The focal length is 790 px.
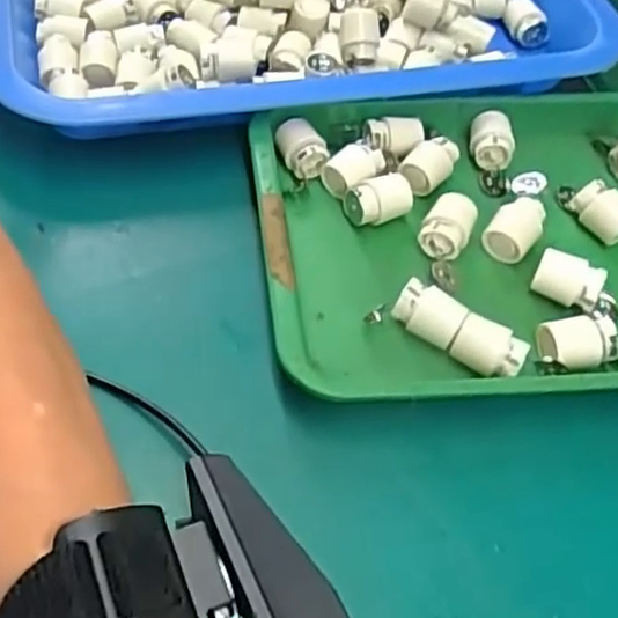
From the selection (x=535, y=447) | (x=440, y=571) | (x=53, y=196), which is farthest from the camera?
(x=53, y=196)

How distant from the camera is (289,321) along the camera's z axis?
31.6 cm

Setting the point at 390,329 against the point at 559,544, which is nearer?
the point at 559,544

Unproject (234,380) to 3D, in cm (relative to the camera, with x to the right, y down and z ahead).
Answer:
(-3.0, 2.7, 31.6)

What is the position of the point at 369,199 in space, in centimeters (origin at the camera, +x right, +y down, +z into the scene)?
(2.7, -5.0, 35.7)

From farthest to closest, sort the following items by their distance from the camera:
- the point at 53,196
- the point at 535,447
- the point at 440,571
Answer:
the point at 53,196 → the point at 535,447 → the point at 440,571

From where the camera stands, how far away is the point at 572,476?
318 mm

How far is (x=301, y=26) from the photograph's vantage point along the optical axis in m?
0.42

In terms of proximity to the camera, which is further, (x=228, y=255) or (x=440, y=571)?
(x=228, y=255)

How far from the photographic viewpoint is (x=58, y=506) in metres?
0.22

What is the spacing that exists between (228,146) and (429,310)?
135 millimetres

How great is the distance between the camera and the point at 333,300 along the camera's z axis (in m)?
0.35

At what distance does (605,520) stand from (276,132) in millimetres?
216

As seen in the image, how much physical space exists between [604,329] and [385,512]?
11.6cm

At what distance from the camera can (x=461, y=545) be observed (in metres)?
0.30

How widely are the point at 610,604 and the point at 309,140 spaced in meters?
0.22

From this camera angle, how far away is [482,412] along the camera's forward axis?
326mm

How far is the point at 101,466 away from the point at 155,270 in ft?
0.40

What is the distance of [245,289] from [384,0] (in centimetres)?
21.4

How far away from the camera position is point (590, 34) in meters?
0.42

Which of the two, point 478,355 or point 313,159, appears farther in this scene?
point 313,159

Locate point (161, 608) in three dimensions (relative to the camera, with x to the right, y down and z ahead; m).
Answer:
(-0.037, 0.073, 0.205)

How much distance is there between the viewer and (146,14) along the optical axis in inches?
16.53
